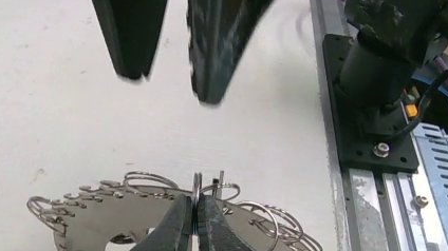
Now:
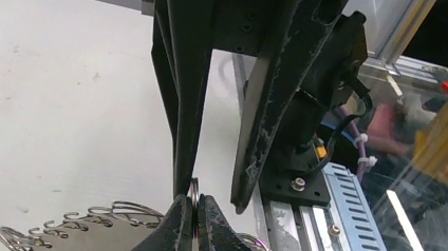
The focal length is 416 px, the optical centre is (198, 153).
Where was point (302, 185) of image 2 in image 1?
[386, 150]
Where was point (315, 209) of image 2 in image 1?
[400, 176]
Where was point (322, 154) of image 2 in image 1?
[413, 113]
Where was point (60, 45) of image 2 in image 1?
hidden
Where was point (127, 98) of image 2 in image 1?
hidden
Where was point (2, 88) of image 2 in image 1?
[78, 61]
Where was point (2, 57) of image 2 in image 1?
[77, 30]
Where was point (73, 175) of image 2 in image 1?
[145, 147]
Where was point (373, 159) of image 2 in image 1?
out of view
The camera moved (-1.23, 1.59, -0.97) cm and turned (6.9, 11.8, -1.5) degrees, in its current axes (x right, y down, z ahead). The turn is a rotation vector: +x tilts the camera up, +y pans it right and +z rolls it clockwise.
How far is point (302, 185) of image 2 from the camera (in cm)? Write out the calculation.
Match in image 1: (386, 150)
Lens distortion: small
With the camera's turn undone = (386, 150) rotated by (-6.9, -11.8, 1.5) degrees = (291, 203)
Shift in y = 203 - 185 = 18 px
Pixels from centre = 203 - 153 = 50 px
Depth = (focal length * move down - pixels from centre * move ahead) / shift = (416 * 1.59 - 50 * (-0.97)) / 18 = (661.44 - (-48.5)) / 18 = 709.94 / 18 = 39.4 cm
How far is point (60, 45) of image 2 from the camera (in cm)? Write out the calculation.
Match in image 1: hidden, so can't triangulate
Depth: about 48.7 cm
